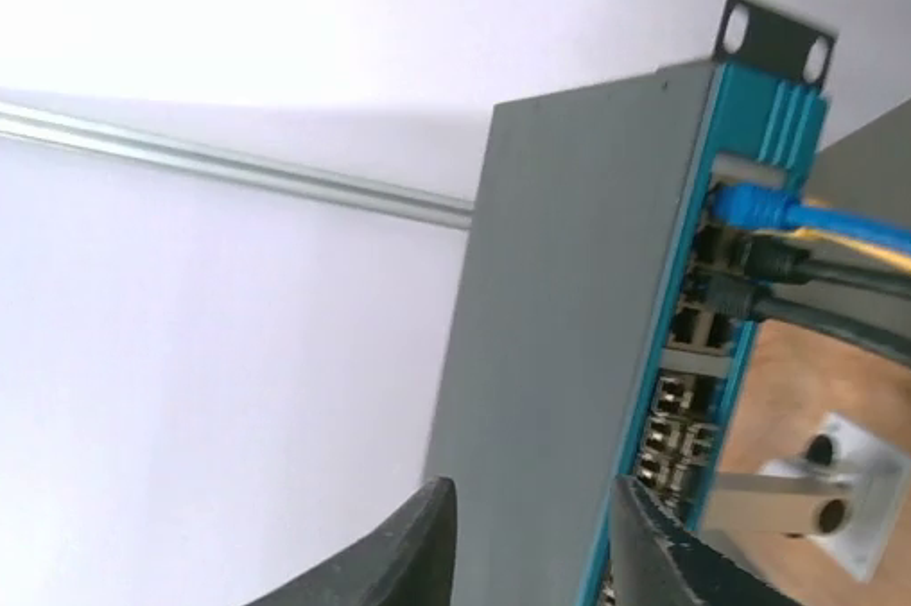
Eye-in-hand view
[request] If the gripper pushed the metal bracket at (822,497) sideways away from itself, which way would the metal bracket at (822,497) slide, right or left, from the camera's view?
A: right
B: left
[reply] A
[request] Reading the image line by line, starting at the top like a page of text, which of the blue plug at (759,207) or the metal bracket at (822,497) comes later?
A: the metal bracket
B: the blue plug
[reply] A
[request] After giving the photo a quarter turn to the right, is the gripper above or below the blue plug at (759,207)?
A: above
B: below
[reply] A
